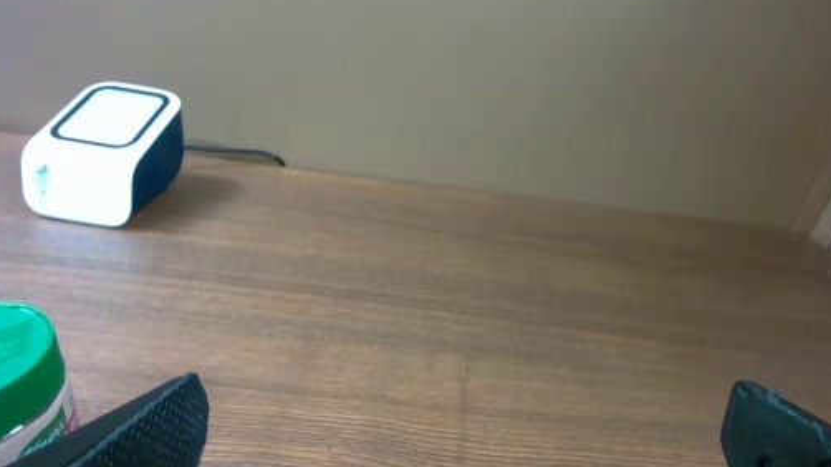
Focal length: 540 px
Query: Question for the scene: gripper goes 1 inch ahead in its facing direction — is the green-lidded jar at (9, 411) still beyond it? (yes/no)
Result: yes
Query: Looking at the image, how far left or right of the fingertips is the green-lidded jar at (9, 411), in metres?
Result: 0.175 metres left
